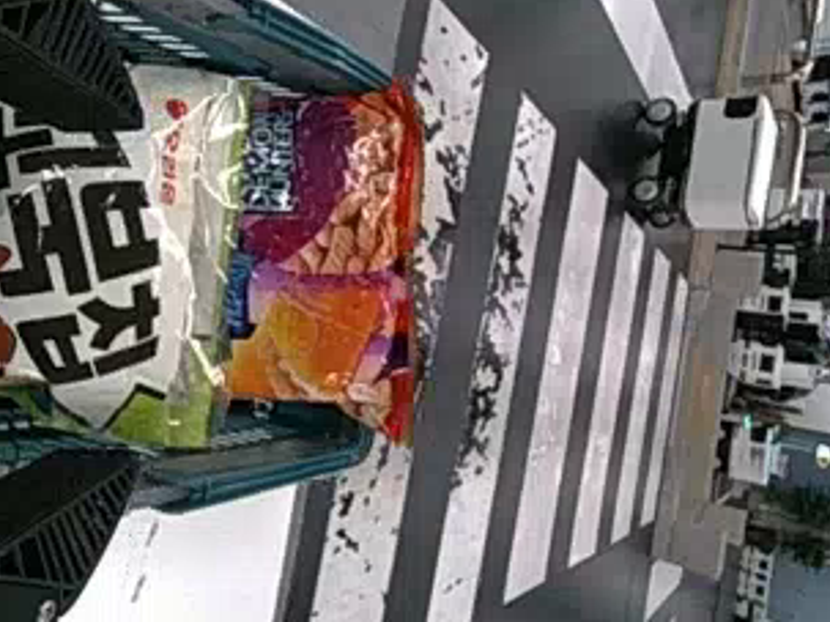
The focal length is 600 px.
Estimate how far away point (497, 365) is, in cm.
253.9
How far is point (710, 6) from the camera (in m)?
5.12
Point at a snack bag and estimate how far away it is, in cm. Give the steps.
Pixel: (321, 311)
Edge pixels: (319, 401), (328, 100)
Span in pixels = sqrt((328 - 319)^2 + (401 - 100)^2) = 301 px
Physical span ≈ 14.1 cm
Distance from the camera = focal length * physical span / span in pixels = 600 * 14.1 / 301 = 28.1 cm
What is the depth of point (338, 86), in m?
0.28
